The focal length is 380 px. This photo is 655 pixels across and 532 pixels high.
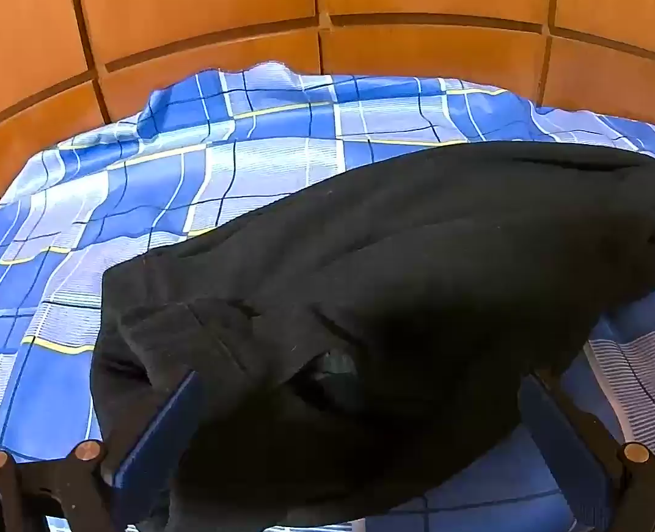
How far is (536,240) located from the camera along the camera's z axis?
0.808 feet

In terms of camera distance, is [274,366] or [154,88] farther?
[154,88]

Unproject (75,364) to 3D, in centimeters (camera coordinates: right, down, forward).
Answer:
(-24.1, 9.5, 28.9)

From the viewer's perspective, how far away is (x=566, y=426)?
7.2 cm

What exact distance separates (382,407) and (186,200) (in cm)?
36.0

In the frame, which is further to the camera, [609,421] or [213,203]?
[213,203]

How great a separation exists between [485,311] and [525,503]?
5.06 inches

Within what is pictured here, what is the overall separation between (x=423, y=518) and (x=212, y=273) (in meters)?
0.27

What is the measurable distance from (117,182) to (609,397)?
633 millimetres

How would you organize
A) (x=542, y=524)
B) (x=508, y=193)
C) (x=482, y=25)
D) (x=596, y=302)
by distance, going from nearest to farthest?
(x=542, y=524) → (x=596, y=302) → (x=508, y=193) → (x=482, y=25)

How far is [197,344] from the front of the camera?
0.21 meters

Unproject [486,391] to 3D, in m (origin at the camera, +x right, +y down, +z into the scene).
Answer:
(0.095, 0.078, 0.205)

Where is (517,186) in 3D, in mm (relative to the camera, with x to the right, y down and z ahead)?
(202, -84, 358)

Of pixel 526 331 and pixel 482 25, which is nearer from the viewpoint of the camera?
pixel 526 331

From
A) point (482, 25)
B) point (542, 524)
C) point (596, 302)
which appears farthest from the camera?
point (482, 25)

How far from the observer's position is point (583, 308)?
21.3 centimetres

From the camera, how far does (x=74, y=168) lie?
55.6 centimetres

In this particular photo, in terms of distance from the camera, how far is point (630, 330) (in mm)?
224

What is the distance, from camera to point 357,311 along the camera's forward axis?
0.26 meters

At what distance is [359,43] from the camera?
0.49 metres

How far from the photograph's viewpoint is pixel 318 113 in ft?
1.80

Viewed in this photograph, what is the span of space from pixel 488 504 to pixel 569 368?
113mm

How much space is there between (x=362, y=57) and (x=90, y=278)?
48.3 centimetres
